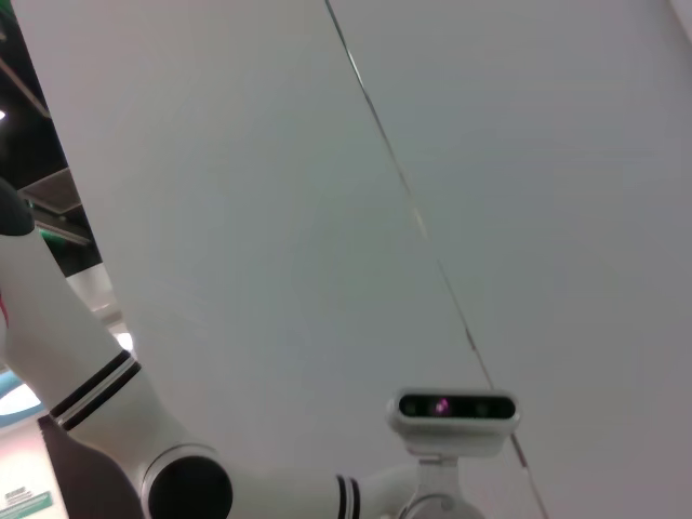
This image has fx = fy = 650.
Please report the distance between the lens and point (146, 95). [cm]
87.1 centimeters

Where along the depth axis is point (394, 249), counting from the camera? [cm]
79.3 centimeters

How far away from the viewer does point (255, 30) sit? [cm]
86.9 centimeters

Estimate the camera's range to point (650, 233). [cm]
76.0 centimeters

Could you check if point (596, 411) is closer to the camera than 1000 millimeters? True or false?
True

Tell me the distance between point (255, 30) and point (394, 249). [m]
0.348 meters

